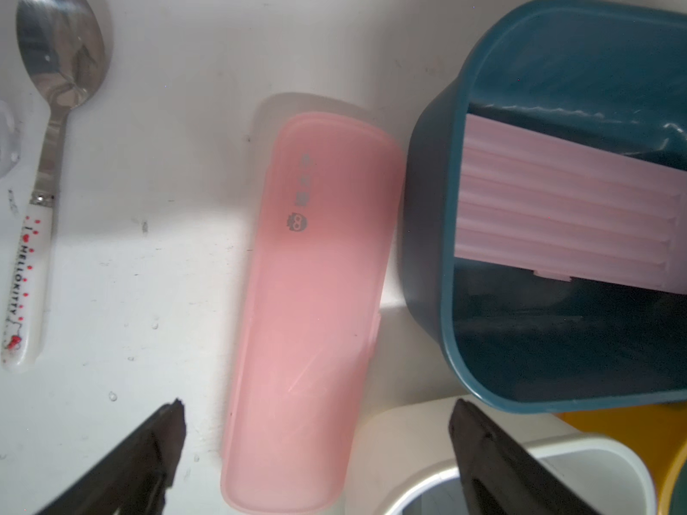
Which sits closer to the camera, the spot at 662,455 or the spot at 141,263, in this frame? the spot at 141,263
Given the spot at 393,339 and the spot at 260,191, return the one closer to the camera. the spot at 260,191
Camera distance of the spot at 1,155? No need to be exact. 12 centimeters
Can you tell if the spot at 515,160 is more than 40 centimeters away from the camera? no
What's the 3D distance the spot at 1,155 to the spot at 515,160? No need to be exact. 26 centimeters
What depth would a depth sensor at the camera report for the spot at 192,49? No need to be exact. 14 centimeters
